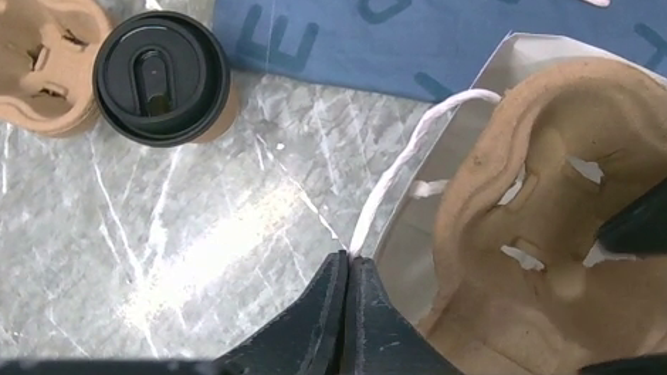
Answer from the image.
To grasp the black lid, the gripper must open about 0.084 m.
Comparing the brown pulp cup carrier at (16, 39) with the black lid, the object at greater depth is the brown pulp cup carrier.
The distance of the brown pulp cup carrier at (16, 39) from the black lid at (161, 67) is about 0.152 m.
